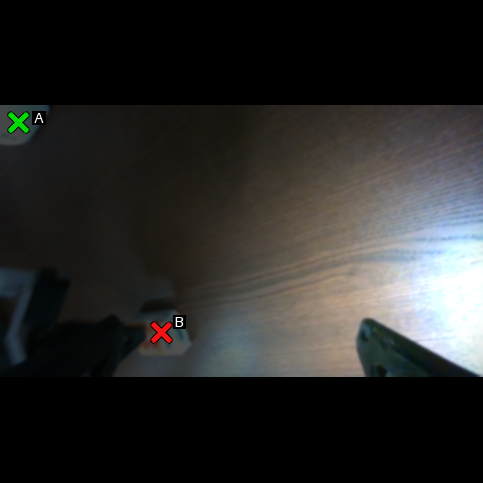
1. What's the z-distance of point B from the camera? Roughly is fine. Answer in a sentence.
The z-distance from the camera to point B is 11 inches.
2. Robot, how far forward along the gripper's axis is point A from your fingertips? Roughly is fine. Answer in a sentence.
The along-axis distance from the fingertips to point A works out to 9 inches.
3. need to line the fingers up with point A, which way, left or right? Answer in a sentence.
For alignment with point A, the direction of travel is left.
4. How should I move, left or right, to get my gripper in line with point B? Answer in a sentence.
To center on point B, the arm must translate left.
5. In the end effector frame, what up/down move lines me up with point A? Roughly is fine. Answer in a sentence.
In the wrist view, the vertical jog that puts the tool tip in line with point A is 3 inches up.
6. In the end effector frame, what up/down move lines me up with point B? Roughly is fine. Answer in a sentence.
The up/down move of the end effector in its own frame that lines it up with point B is 6 inches down.
